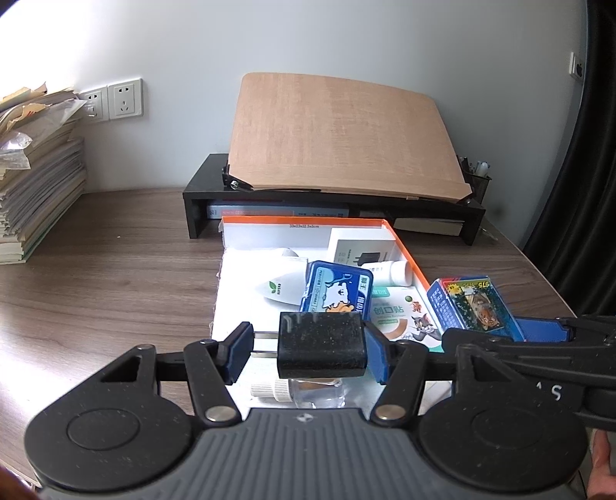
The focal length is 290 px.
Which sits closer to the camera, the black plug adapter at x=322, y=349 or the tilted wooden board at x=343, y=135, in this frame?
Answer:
The black plug adapter
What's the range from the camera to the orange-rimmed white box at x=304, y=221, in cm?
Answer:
38.6 centimeters
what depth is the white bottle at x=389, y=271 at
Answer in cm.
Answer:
31.2 centimeters
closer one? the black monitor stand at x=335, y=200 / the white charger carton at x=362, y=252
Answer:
The white charger carton
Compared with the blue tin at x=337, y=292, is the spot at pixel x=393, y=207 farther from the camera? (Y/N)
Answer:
Y
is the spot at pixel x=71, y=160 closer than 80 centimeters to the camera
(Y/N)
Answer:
Y
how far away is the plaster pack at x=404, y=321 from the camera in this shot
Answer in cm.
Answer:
26.6 centimeters
